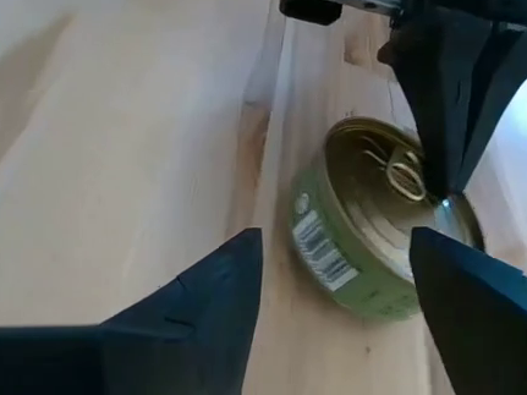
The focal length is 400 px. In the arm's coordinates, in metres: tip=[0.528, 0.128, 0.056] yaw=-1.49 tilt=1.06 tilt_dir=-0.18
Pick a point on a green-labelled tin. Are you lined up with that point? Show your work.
Green-labelled tin: at (361, 204)
Going straight down, the gripper lands at: (265, 310)
Gap right in the image ≈ 0.024 m
Gap up in the image ≈ 0.032 m
Image right, in the arm's axes = (cos(yaw), sin(yaw)) = (cos(-1.49), sin(-1.49)) = (0.081, -0.997)
Image up, in the arm's axes = (-sin(yaw), cos(yaw)) = (0.997, 0.081)
Move = gap right × image right + gap up × image up = 0.024 × (0.081, -0.997) + 0.032 × (0.997, 0.081) = (0.034, -0.021) m
Target = tip + move = (0.528, 0.128) + (0.034, -0.021) = (0.562, 0.107) m
Distance to move = √(0.034² + (-0.021)²) = 0.040 m
Lined up (within 0.02 m)? 0.040 ≥ 0.02, so no
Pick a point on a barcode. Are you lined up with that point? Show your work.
Barcode: at (323, 256)
Going straight down, the gripper lands at: (265, 310)
Gap right in the image ≈ 0.015 m
Gap up in the image ≈ 0.017 m
Image right, in the arm's axes = (cos(yaw), sin(yaw)) = (cos(-1.49), sin(-1.49)) = (0.081, -0.997)
Image up, in the arm's axes = (-sin(yaw), cos(yaw)) = (0.997, 0.081)
Move = gap right × image right + gap up × image up = 0.015 × (0.081, -0.997) + 0.017 × (0.997, 0.081) = (0.018, -0.014) m
Target = tip + move = (0.528, 0.128) + (0.018, -0.014) = (0.546, 0.114) m
Distance to move = √(0.018² + (-0.014)²) = 0.023 m
Lined up (within 0.02 m)? 0.023 ≥ 0.02, so no
